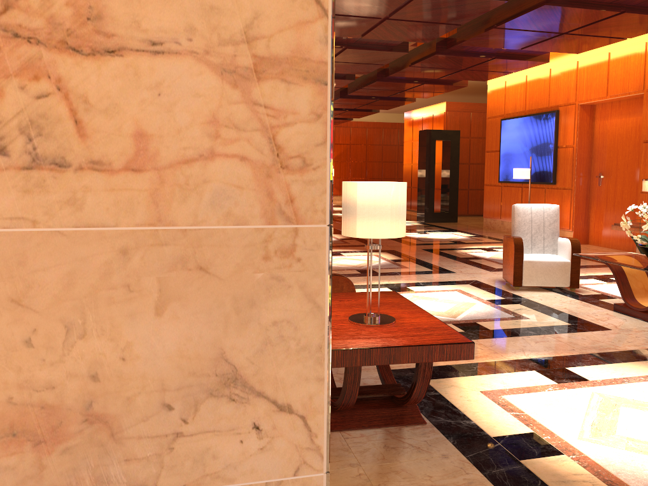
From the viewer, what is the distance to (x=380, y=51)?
29.5 feet

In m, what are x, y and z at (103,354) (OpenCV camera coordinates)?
(-0.47, 0.24, 1.21)

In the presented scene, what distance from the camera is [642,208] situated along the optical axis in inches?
214

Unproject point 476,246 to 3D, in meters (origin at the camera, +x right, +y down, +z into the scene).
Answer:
(2.79, 0.06, 10.33)

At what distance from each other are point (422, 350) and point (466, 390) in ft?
3.44

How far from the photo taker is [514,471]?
8.36ft

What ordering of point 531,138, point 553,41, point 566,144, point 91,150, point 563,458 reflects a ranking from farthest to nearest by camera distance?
point 531,138 → point 566,144 → point 553,41 → point 563,458 → point 91,150

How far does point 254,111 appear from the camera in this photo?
1227mm

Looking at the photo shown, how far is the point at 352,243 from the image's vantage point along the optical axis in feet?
34.8

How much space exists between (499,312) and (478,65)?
6.17m

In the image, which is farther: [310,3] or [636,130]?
[636,130]

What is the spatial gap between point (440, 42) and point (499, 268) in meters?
3.93

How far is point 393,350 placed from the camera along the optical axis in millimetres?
2571

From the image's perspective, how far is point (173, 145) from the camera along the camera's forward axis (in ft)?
3.92

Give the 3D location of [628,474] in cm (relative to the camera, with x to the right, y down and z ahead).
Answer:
(134, 102, 253)

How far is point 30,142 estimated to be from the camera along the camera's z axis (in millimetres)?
1125

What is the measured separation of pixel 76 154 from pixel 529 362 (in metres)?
3.60

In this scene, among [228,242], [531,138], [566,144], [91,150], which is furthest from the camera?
[531,138]

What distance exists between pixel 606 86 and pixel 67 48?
10.4 meters

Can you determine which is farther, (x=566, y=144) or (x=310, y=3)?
(x=566, y=144)

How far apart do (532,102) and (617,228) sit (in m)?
4.29

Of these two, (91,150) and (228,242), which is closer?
(91,150)

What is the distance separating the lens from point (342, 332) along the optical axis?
2788 mm
